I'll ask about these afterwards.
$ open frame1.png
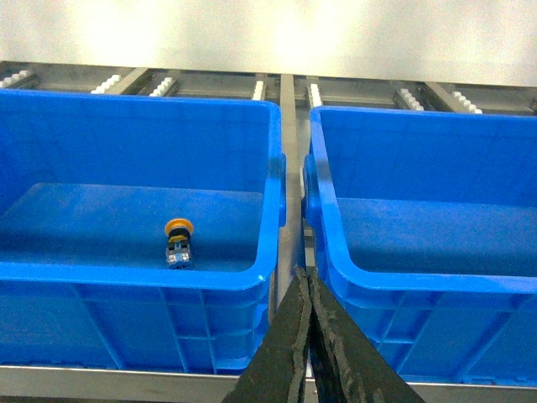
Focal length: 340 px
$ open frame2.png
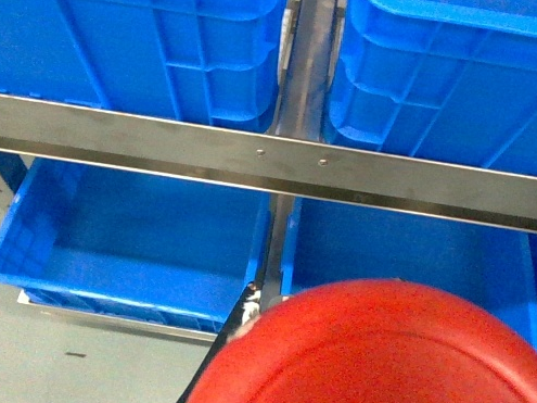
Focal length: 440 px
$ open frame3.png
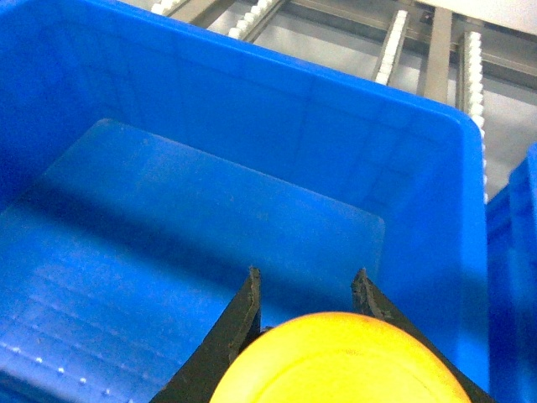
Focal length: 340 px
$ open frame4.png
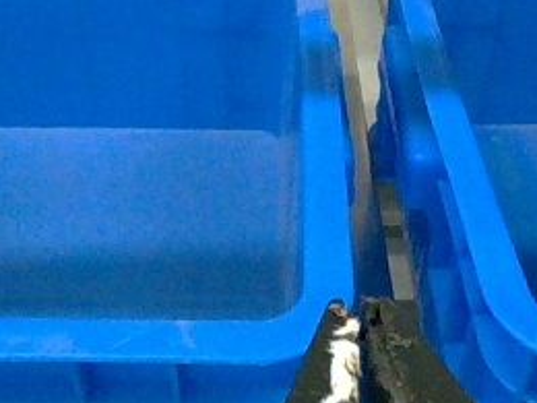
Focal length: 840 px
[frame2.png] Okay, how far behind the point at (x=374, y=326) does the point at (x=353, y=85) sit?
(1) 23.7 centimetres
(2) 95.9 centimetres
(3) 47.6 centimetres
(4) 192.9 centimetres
1
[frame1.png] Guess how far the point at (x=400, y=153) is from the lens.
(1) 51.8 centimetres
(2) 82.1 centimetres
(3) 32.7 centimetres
1
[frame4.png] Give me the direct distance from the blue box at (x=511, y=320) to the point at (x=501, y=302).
0.7 centimetres
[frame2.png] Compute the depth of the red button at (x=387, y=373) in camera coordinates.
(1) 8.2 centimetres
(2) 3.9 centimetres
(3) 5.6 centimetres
1
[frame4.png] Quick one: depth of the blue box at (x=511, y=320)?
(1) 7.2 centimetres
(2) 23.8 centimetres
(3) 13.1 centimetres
2
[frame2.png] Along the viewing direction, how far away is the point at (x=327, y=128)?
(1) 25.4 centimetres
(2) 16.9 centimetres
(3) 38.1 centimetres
3
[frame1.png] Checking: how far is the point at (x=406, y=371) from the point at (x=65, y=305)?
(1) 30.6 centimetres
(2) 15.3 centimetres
1
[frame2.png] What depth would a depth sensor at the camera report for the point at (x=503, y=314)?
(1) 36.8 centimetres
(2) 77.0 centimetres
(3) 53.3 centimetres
2
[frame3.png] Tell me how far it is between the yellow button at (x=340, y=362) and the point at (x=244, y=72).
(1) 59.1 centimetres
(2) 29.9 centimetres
2
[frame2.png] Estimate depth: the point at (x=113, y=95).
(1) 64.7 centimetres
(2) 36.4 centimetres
2
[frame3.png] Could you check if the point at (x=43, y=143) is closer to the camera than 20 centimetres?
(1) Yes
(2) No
2
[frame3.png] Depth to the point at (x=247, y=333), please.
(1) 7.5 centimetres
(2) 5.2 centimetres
1
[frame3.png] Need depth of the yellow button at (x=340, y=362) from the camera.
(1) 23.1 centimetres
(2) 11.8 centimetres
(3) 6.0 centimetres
3
